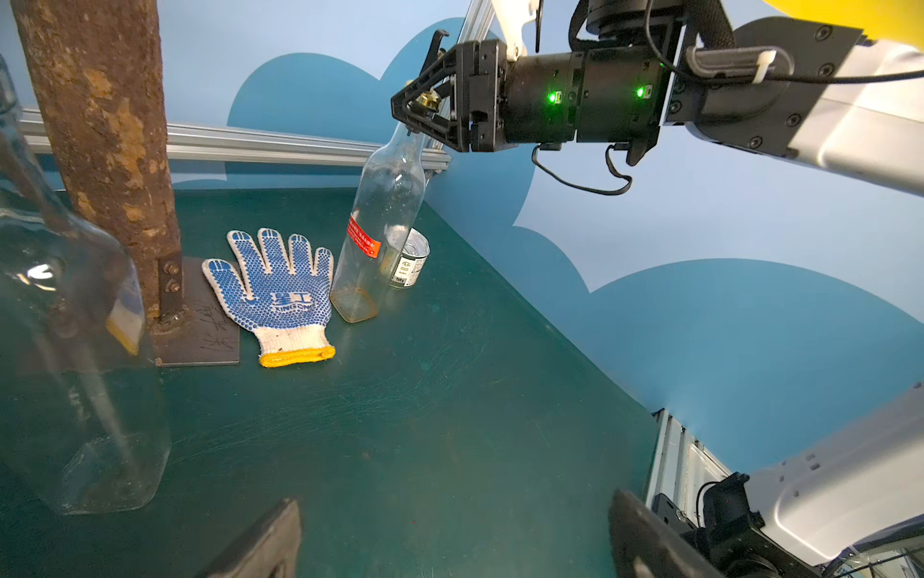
The separation between the fingertips and the small tin can at pixel (415, 254) measures 40.5 cm.
Relative to the gripper, the yellow cuff at pixel (284, 358) is on the left.
To line up with the red label at pixel (367, 243), the gripper must shift left.
To center on the bottle at pixel (390, 193), the arm must translate left.
In the gripper's forward direction, the gap from the tips to the glove at pixel (280, 304) measures 27.2 cm.
The fingertips would draw level with the red label at pixel (367, 243) after a forward move of 27.7 cm.
The arm's lateral step to align the jaws with the glove at pixel (280, 304) is 19.9 cm left.
